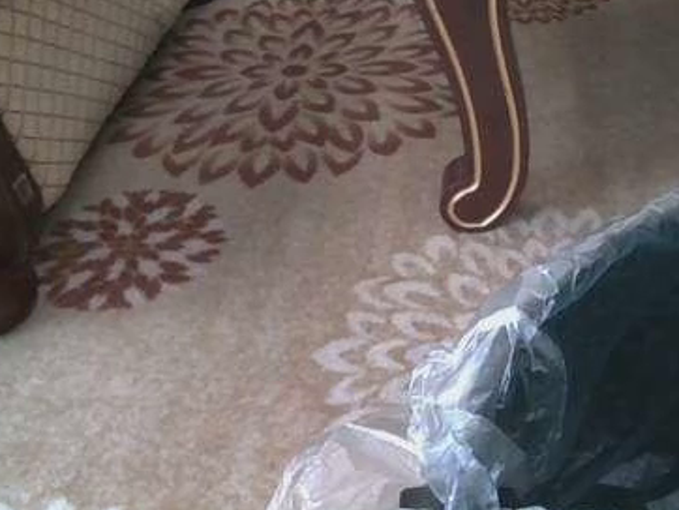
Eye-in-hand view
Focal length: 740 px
Which has the lower depth value, the surface at (554, 53) or the surface at (381, 235)? Tell me briefly.
It looks like the surface at (381, 235) is nearer.
How far into the scene is the surface at (6, 51), counting from the camera (inches)? Tell me briefly.
32.1 inches from the camera.
camera-to-surface at (218, 83) minus camera-to-surface at (182, 302) (inches)? Tell me briefly.
Around 14.5 inches deeper.
Work out how far the surface at (192, 443) is from the camera's viewpoint. I need it in inches. Tell me briefly.
26.1 inches or so.
Distance of the surface at (231, 192) from the lens (inches)? Tell me briefly.
37.4 inches or so.
Please determine how far apart the surface at (6, 51) and the surface at (218, 83) are. I need it in inches. Tell me briefly.
Roughly 15.6 inches.
Find the real distance, not the image one, between the surface at (381, 235) and the surface at (192, 443). I need it in inches. Tell me briefly.
Estimated: 12.6 inches.
